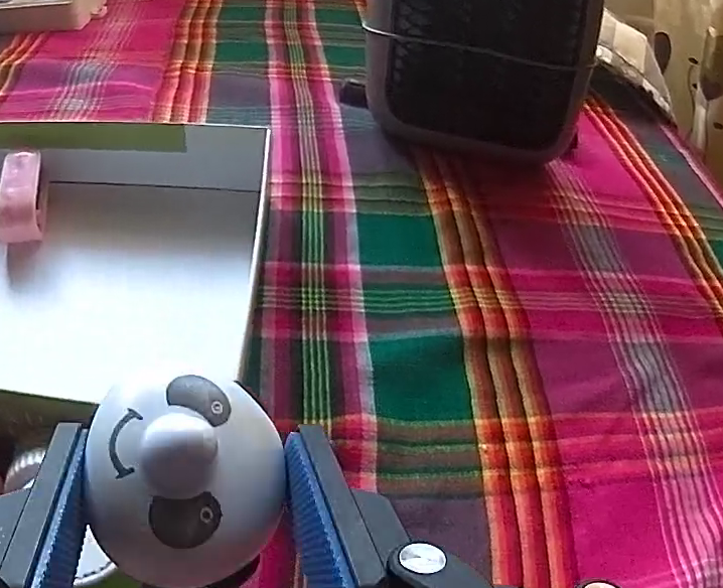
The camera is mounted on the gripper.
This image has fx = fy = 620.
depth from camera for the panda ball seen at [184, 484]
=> roughly 10.0 cm
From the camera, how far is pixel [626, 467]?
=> roughly 20.8 cm
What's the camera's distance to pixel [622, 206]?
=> roughly 32.7 cm
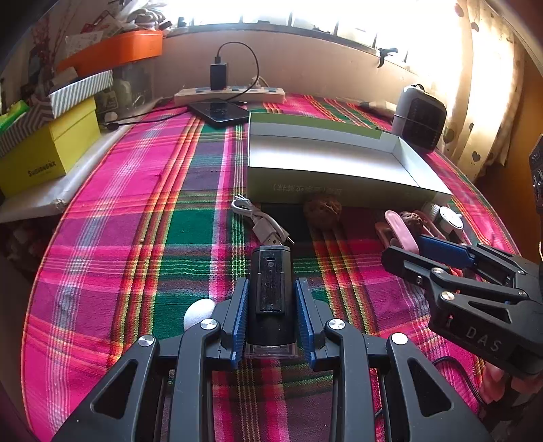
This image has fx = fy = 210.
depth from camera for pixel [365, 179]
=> roughly 16.3 cm
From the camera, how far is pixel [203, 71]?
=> roughly 44.7 cm
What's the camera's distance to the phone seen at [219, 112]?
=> roughly 31.1 cm
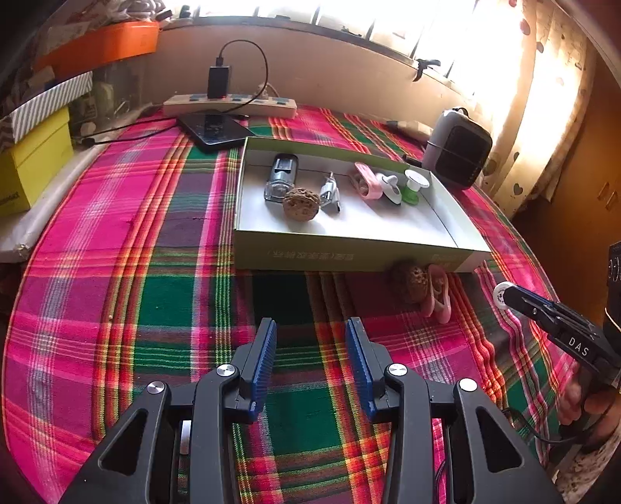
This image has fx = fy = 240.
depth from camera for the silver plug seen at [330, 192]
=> roughly 21.8 cm
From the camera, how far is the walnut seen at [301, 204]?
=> roughly 18.5 cm
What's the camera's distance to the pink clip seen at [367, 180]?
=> roughly 23.5 cm
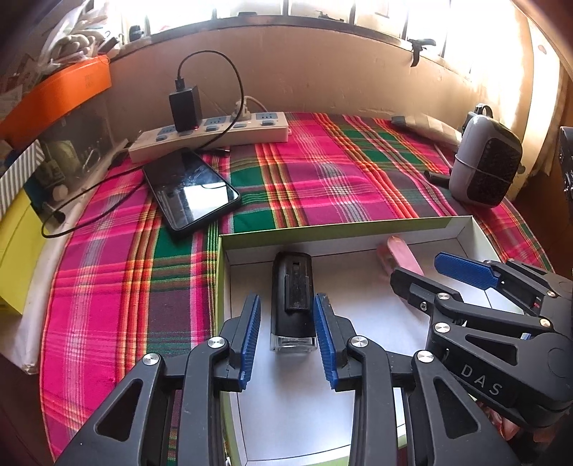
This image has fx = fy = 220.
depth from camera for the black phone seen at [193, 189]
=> roughly 21.4 cm
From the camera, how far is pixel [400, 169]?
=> roughly 27.8 cm
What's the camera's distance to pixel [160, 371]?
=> roughly 5.9 cm
